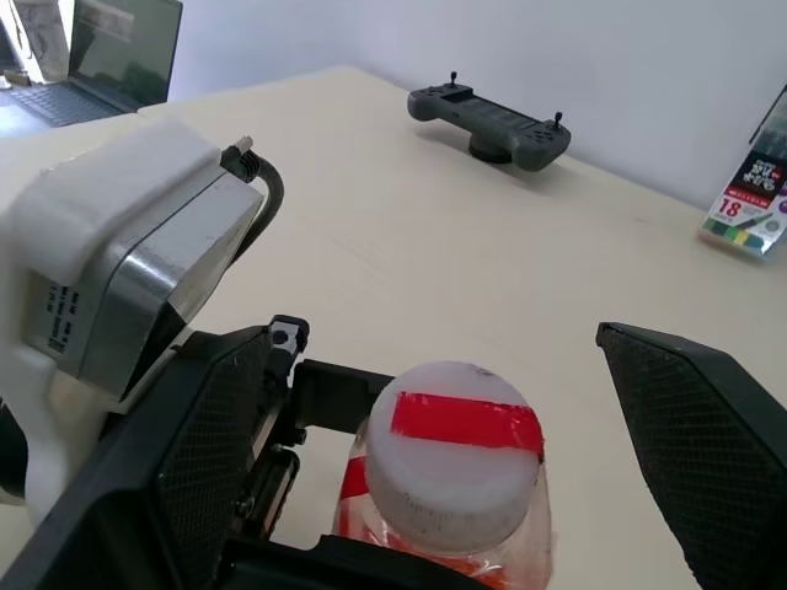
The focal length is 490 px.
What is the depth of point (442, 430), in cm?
9.6
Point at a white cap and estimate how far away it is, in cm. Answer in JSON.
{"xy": [455, 498], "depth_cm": 8.9}
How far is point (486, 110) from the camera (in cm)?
61.2
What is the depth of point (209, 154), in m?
0.097
